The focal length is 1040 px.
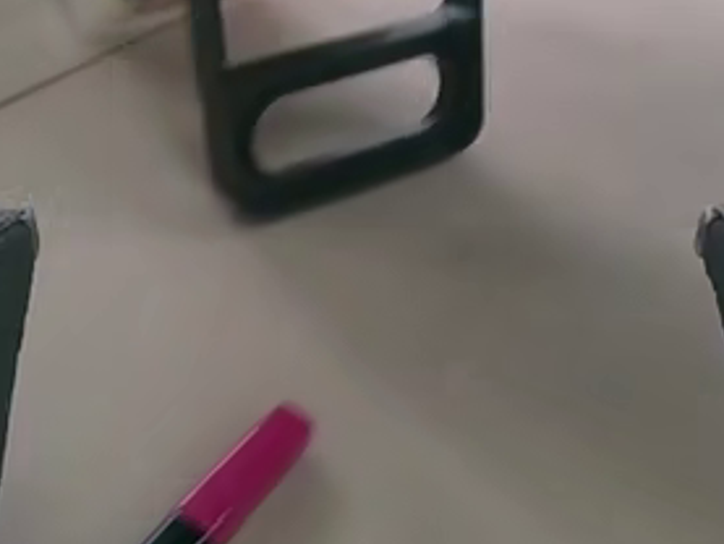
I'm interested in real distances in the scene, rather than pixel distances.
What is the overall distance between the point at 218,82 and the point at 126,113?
52mm

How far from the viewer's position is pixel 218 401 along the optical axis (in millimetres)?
214

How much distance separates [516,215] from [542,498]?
0.089 m

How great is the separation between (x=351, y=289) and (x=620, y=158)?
0.099m

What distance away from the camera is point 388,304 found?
242mm

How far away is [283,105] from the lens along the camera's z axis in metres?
0.293

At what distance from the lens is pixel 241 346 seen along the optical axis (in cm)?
22.6

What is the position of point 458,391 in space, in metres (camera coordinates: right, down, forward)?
(0.020, 0.025, 0.224)

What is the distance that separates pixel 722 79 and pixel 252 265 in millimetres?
179

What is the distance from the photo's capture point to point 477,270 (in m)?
0.255

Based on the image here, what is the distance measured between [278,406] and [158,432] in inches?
0.96

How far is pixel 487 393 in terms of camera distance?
0.735 feet

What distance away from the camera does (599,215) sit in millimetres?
276

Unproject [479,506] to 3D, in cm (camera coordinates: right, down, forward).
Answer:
(2.2, 4.4, 20.2)

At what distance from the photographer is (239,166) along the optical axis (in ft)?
0.820

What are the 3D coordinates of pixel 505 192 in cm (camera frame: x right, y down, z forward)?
(3.8, -2.2, 28.0)

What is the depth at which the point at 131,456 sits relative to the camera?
200 mm
